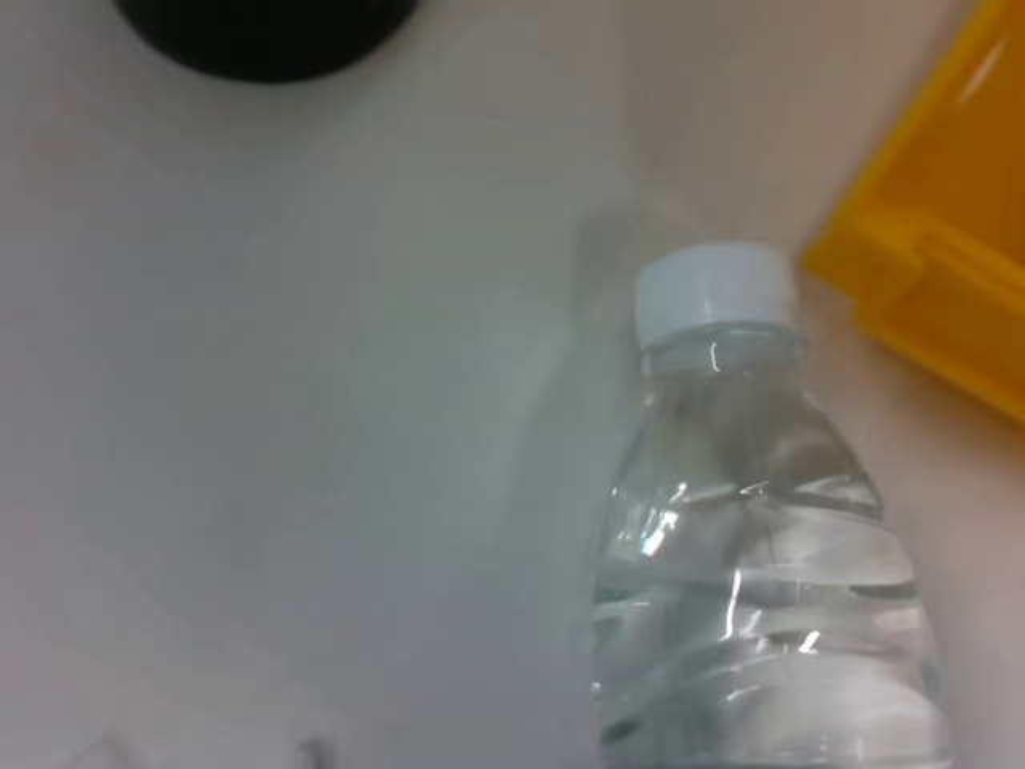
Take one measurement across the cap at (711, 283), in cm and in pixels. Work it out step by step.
Actual span ≈ 1.7 cm
Opposite edges: (705, 243), (718, 323)
Span in pixels = sqrt((718 - 705)^2 + (323 - 243)^2) = 81 px
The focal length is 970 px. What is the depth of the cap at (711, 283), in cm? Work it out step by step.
Distance = focal length * actual span / span in pixels = 970 * 1.7 / 81 = 20.4 cm
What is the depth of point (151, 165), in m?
0.219
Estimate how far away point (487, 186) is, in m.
0.223
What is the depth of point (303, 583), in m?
0.202
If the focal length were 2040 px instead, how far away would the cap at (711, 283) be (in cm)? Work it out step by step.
Distance = focal length * actual span / span in pixels = 2040 * 1.7 / 81 = 42.8 cm
